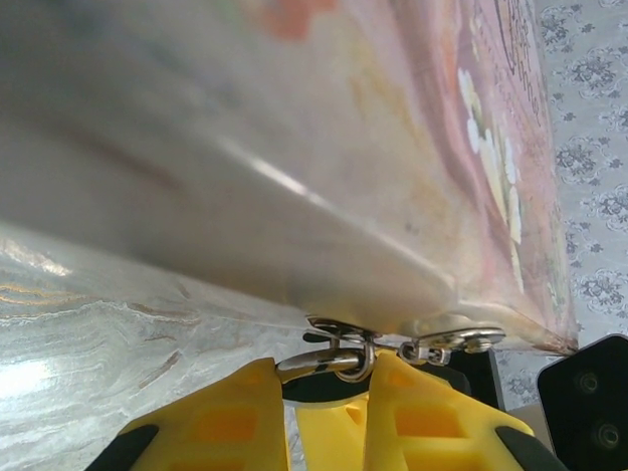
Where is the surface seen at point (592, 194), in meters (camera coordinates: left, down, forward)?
(-0.383, -0.057, 0.531)

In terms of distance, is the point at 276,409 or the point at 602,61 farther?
the point at 602,61

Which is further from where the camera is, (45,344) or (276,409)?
(45,344)

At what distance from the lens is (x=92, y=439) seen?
164 mm

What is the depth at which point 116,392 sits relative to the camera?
17.0 centimetres

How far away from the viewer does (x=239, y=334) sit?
23.5 cm

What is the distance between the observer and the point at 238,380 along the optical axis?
79 millimetres

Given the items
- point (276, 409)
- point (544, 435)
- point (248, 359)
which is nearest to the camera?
point (276, 409)

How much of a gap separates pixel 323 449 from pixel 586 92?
0.603 meters

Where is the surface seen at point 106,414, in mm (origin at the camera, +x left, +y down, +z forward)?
(89, 76, 168)

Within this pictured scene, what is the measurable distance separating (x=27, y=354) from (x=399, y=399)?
133 mm

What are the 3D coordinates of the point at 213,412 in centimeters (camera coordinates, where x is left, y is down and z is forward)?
(1.8, 3.2, 7.0)

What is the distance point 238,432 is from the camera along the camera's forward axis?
0.206ft

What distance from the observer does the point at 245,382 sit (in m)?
0.079

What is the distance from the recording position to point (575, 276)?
54.8 centimetres

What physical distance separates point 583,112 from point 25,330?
2.115 feet

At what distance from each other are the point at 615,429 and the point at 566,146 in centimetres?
52.5

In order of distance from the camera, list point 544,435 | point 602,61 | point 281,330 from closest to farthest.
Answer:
point 544,435 → point 281,330 → point 602,61

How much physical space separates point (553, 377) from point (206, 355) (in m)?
0.165

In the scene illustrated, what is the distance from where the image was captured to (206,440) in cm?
6.0

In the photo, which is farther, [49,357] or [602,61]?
[602,61]

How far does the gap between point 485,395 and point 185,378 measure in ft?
0.478

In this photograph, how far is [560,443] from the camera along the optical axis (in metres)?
0.139
